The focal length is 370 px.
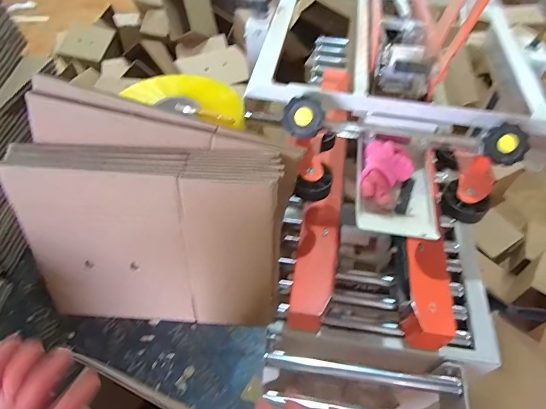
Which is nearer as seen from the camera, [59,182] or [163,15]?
[59,182]

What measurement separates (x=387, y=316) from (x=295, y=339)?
7.84 inches

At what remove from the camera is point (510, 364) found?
7.456 ft

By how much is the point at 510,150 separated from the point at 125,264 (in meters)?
0.662

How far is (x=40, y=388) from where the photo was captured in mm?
329

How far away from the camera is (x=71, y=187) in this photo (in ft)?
1.830

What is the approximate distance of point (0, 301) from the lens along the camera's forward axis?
0.760m

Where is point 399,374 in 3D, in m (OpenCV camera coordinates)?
(0.263, 0.356, 0.744)

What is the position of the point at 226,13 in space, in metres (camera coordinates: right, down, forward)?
(-0.270, -1.135, 2.235)

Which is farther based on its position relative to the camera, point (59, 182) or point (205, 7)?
point (205, 7)

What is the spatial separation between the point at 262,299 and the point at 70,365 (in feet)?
1.203

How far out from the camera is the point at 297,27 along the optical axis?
5.926ft

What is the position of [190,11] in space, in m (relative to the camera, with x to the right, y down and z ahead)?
(-0.465, -1.099, 2.155)

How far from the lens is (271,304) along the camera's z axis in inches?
26.69

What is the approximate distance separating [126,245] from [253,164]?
263 mm

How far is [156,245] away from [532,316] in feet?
2.663

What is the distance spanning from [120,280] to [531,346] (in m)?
2.520

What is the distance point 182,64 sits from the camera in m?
1.551

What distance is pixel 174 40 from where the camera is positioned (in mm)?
2192

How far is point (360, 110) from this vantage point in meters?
0.635

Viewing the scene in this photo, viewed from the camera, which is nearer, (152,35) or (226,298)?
(226,298)

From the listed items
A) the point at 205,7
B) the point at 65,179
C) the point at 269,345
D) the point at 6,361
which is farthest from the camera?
the point at 205,7

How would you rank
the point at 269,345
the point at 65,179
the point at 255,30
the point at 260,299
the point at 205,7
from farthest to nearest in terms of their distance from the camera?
the point at 205,7, the point at 255,30, the point at 269,345, the point at 260,299, the point at 65,179
